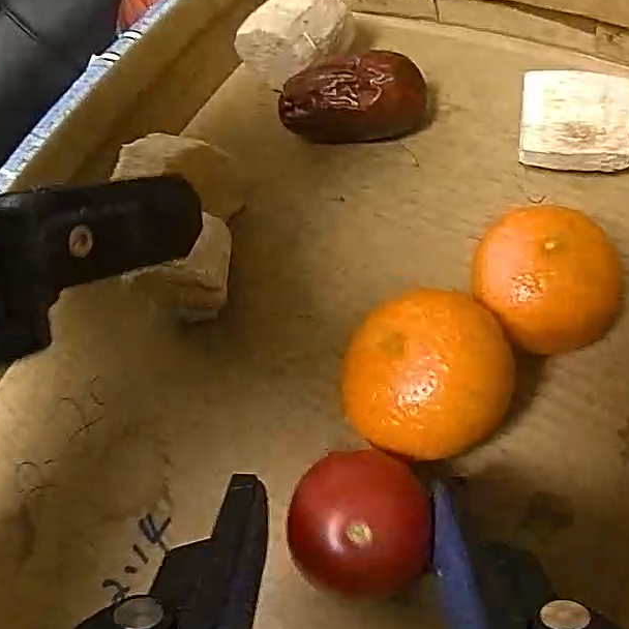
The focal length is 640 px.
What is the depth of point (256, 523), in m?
0.105
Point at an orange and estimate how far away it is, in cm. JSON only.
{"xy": [430, 358], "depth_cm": 12.0}
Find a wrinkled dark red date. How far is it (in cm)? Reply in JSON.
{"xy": [355, 97], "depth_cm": 17.3}
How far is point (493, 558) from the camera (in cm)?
9.3
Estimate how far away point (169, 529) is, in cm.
15.1
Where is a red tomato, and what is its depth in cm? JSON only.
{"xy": [361, 521], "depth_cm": 11.0}
